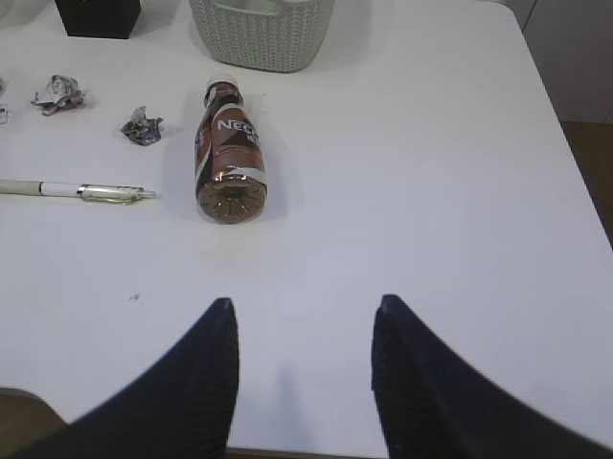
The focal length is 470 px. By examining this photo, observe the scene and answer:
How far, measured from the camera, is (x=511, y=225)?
0.420m

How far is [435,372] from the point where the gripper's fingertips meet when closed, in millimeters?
46

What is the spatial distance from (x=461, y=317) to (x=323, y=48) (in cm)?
37.0

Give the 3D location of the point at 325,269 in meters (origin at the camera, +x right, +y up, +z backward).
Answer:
(0.014, -0.047, -0.381)

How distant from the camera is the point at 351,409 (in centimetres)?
31.6

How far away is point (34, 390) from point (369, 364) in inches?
8.87

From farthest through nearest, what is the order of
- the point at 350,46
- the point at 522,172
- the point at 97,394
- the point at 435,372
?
the point at 350,46, the point at 522,172, the point at 97,394, the point at 435,372

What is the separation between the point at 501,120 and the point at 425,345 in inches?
18.75

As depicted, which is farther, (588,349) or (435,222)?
(435,222)

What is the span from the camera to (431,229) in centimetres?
41.2

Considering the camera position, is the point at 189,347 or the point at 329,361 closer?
the point at 189,347

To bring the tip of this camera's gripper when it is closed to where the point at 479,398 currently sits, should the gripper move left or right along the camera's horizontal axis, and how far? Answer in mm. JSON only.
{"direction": "right", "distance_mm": 28}

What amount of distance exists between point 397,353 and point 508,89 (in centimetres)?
52.8

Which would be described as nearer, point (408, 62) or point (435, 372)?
point (435, 372)

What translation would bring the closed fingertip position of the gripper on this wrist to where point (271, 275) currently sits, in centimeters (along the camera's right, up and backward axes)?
(-2.8, -2.6, -25.4)

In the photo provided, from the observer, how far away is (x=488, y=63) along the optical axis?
576 mm

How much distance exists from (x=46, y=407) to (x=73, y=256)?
0.115 meters

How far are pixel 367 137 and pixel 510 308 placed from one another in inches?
8.40

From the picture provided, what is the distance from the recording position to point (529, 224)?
422mm

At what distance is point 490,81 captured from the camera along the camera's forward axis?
55.4cm

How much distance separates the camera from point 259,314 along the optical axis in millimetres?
354

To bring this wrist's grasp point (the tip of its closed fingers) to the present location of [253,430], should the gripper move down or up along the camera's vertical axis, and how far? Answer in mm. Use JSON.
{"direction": "down", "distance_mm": 116}

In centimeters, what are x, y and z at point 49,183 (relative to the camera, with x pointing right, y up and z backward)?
(-22.5, 2.4, -41.1)

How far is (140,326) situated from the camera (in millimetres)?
343

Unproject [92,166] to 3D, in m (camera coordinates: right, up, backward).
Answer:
(-0.199, 0.041, -0.436)

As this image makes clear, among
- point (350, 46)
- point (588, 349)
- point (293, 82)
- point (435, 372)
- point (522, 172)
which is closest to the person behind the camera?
point (435, 372)

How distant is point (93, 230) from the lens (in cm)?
39.2
